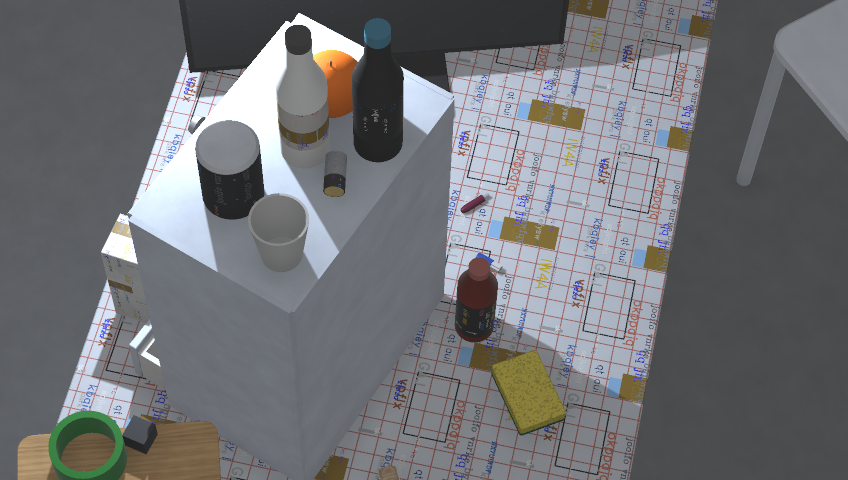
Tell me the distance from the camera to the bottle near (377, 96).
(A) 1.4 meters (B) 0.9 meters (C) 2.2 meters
(C)
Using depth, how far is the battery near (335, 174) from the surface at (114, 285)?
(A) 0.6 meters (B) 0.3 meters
(A)
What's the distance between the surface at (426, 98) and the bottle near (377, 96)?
0.2 meters
